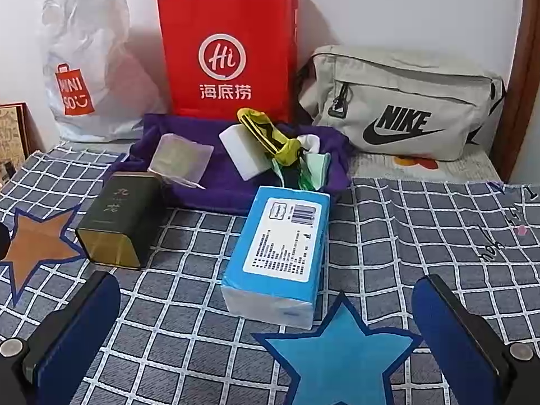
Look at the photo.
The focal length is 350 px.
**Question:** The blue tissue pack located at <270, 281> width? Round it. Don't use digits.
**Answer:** nine centimetres

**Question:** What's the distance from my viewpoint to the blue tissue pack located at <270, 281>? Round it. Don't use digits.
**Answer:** thirty-one centimetres

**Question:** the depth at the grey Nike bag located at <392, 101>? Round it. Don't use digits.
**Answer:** fifty-four centimetres

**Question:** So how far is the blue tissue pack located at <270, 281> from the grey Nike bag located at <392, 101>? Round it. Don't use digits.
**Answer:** thirty-eight centimetres

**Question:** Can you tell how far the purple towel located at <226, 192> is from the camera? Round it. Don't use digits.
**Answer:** forty-five centimetres

